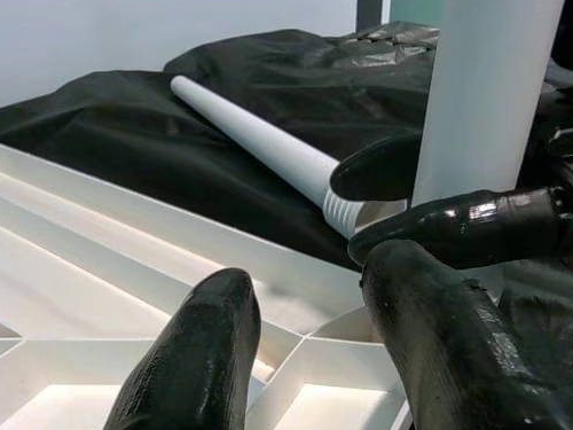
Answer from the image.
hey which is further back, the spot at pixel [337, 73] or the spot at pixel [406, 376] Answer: the spot at pixel [337, 73]
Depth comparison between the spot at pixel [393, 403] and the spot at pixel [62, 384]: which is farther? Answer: the spot at pixel [62, 384]
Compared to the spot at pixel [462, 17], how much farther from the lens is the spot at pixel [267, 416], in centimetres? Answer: 3.1 cm
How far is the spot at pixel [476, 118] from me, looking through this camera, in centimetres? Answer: 14.8 cm
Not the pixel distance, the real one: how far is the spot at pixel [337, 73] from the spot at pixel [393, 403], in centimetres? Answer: 41.9 cm
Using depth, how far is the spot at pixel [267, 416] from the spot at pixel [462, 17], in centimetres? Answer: 15.1 cm
